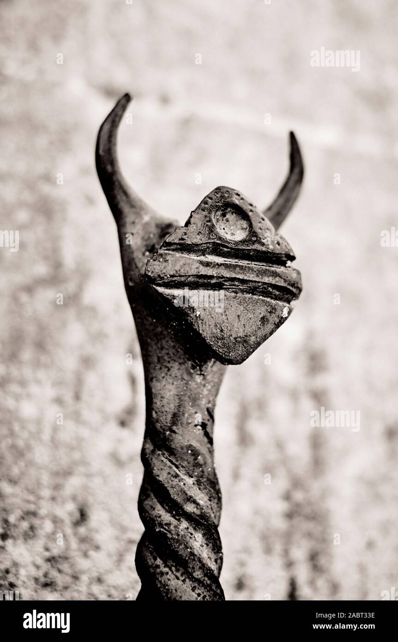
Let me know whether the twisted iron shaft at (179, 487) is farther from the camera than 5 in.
yep
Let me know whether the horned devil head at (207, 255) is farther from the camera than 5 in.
yep
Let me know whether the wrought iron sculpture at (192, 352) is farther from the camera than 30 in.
nope
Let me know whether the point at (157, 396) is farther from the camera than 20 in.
nope
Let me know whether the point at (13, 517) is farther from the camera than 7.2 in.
yep
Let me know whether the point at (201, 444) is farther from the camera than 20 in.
nope
